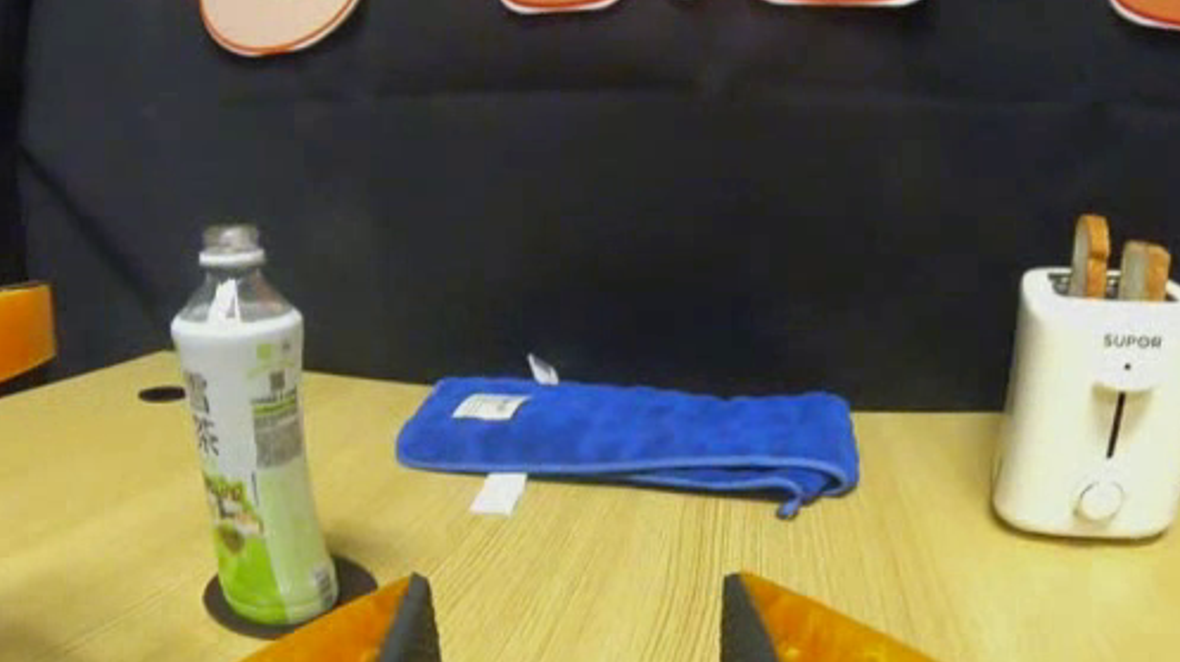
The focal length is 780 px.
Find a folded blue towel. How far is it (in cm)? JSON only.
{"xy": [627, 437], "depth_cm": 54.6}
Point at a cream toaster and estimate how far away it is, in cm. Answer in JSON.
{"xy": [1107, 402], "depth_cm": 35.0}
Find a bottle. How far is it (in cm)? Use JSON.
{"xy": [255, 449], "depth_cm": 30.1}
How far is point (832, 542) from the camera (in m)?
0.413
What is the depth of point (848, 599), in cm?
35.1
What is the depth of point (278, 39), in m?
0.703
